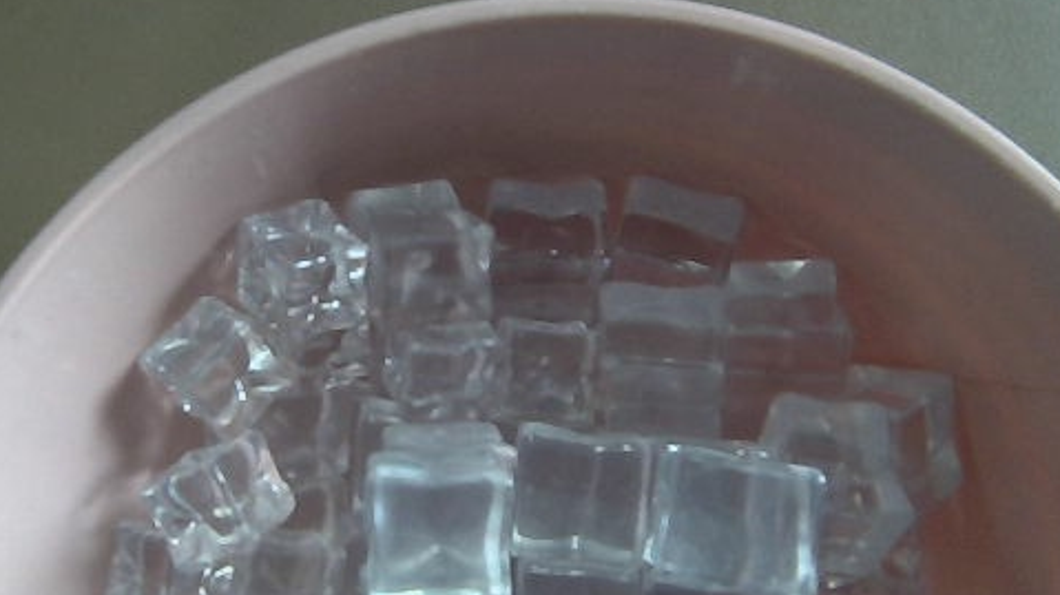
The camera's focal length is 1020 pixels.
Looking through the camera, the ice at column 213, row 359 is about 192mm away.
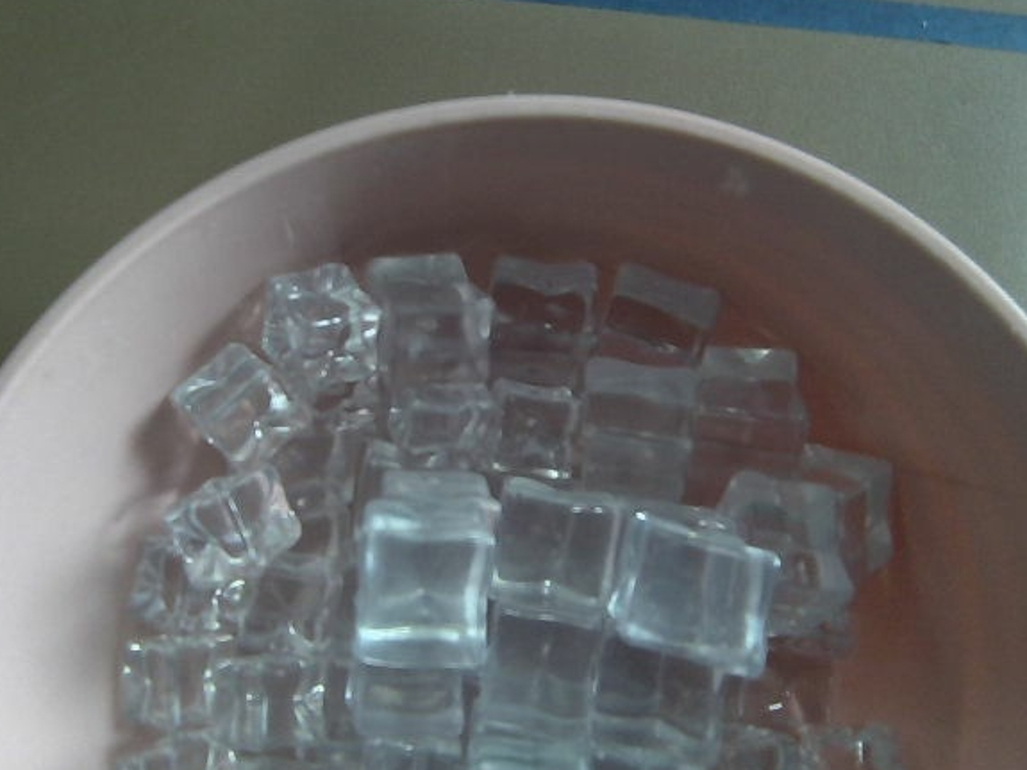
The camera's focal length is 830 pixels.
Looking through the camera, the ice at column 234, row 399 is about 172mm away.
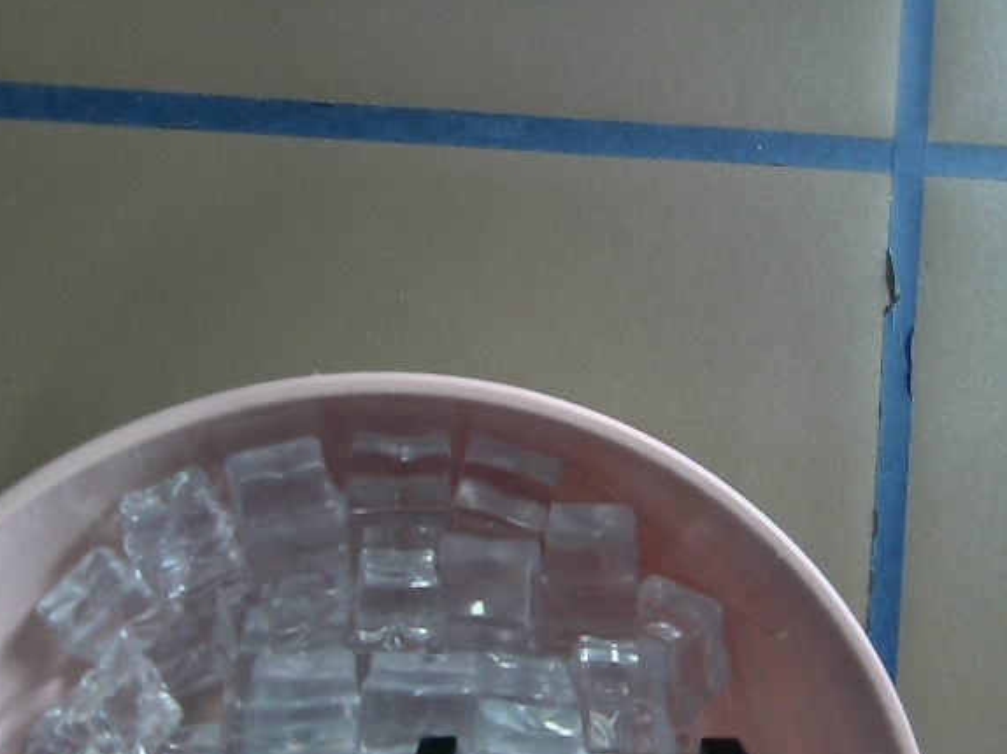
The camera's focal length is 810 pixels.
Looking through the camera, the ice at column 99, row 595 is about 174mm away.
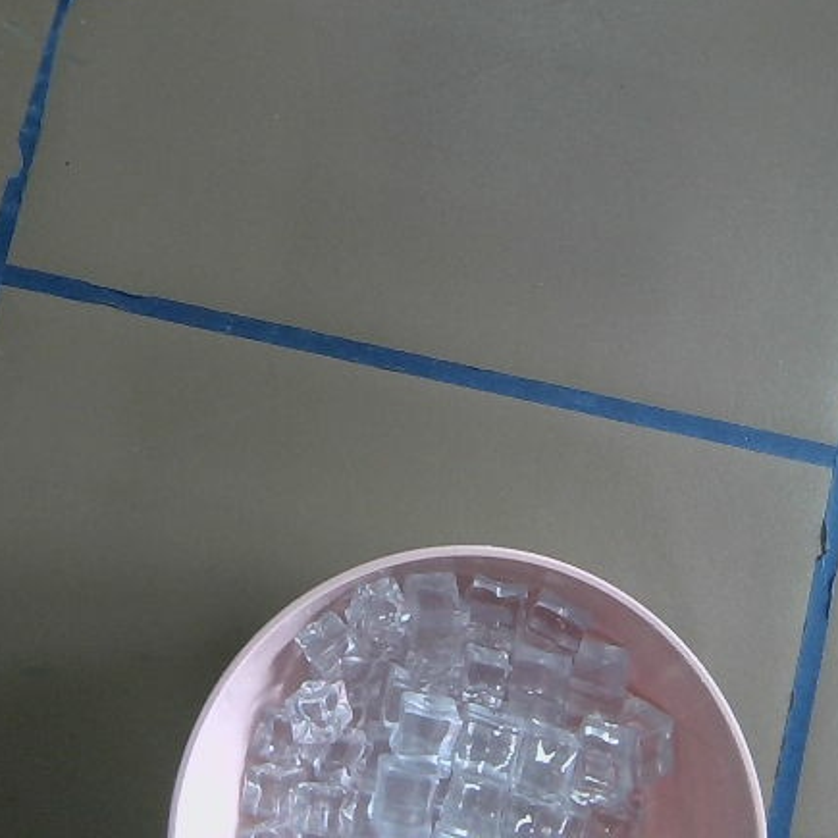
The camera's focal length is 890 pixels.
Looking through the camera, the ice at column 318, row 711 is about 350mm away.
